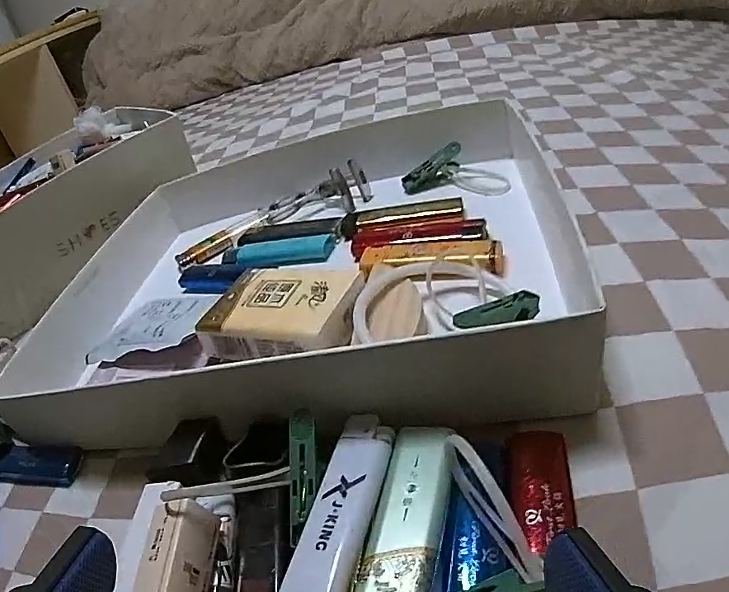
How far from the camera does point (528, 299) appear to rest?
0.213 m

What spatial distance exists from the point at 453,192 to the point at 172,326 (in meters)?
0.210

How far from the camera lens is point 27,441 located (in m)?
0.247

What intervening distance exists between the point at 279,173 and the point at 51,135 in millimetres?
929

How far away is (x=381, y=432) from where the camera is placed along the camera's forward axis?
0.585ft

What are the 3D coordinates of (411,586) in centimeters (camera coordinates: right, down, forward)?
(1.5, 8.3, 12.9)

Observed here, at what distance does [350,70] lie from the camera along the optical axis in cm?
80.1

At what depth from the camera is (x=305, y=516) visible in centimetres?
16.3

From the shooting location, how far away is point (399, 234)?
30.0 centimetres

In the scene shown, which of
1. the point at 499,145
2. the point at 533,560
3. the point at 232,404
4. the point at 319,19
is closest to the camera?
the point at 533,560

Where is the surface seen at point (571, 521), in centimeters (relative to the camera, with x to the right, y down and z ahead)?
(6.7, 6.8, 14.0)

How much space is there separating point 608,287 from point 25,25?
1.652m

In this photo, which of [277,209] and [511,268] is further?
[277,209]

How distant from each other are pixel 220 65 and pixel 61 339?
0.796 m

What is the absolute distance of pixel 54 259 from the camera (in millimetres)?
405

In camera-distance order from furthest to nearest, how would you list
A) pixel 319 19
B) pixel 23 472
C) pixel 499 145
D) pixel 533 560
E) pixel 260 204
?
pixel 319 19 → pixel 260 204 → pixel 499 145 → pixel 23 472 → pixel 533 560

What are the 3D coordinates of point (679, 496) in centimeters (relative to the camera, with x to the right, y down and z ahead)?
(10.8, 6.2, 13.8)

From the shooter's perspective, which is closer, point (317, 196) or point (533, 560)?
point (533, 560)

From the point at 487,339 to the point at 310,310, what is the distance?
0.096m

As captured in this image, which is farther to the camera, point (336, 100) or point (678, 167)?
point (336, 100)

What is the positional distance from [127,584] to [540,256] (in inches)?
9.88

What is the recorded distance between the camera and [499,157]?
382 mm

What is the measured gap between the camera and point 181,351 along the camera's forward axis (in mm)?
270
